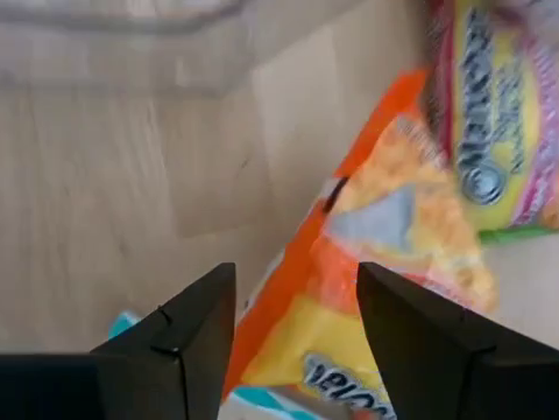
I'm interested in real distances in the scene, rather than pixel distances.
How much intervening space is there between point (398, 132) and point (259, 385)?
0.321ft

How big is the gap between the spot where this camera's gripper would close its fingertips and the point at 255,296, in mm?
21

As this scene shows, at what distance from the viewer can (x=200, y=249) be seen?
6.56 inches

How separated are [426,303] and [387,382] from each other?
0.024 metres

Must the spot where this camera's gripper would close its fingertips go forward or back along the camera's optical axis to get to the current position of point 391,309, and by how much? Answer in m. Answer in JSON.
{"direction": "back", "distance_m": 0.025}

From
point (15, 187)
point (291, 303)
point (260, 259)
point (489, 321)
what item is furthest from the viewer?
point (260, 259)

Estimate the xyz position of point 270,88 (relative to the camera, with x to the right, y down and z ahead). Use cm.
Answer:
(-0.4, -5.8, 18.0)

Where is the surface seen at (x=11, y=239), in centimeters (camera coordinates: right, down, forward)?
(-10.3, 1.1, 13.7)

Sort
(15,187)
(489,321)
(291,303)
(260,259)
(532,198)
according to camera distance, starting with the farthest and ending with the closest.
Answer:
(532,198) → (260,259) → (15,187) → (291,303) → (489,321)

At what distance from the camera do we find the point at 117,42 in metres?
0.153

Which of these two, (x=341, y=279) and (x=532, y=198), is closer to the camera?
(x=341, y=279)

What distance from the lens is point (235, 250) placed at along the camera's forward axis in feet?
0.568

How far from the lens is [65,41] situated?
0.145 m

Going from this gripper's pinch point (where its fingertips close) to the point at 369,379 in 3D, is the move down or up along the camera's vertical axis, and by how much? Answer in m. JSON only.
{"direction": "down", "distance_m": 0.039}

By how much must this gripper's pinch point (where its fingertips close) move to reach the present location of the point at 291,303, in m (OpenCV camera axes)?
(-0.001, 0.010, 0.008)

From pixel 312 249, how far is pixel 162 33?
11.5cm

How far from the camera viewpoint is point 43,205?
0.465 ft

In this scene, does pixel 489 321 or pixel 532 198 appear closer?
pixel 489 321

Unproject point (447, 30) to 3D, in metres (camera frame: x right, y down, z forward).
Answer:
(0.086, -0.092, 0.197)

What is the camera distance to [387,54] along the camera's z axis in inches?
8.16

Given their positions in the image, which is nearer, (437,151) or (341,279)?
(341,279)

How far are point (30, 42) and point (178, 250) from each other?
0.330ft

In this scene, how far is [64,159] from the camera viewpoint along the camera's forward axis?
0.475 ft

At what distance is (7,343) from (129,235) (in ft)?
0.198

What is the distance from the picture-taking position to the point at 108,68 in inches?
5.96

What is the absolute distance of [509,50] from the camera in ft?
0.641

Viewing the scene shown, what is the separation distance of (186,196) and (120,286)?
4.7cm
